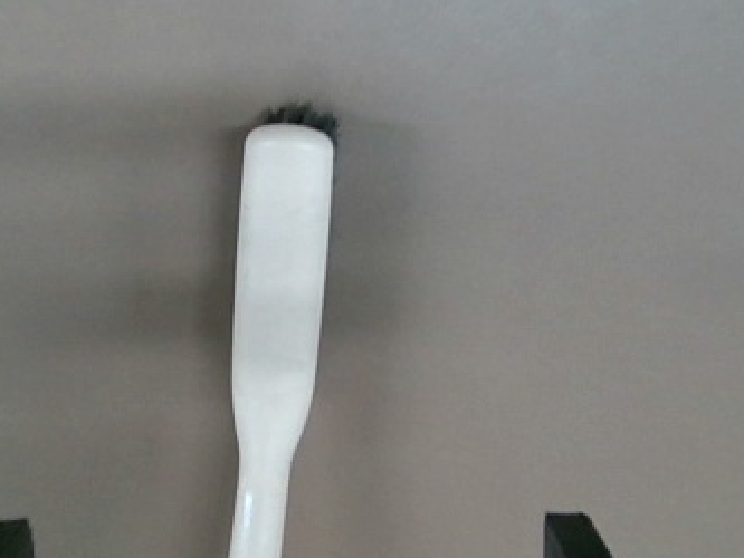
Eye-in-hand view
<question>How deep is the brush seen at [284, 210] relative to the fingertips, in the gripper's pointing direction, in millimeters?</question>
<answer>216</answer>
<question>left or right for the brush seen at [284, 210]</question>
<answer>left</answer>
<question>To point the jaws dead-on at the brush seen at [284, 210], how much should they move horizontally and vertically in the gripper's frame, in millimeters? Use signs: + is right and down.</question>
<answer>-14, -37</answer>
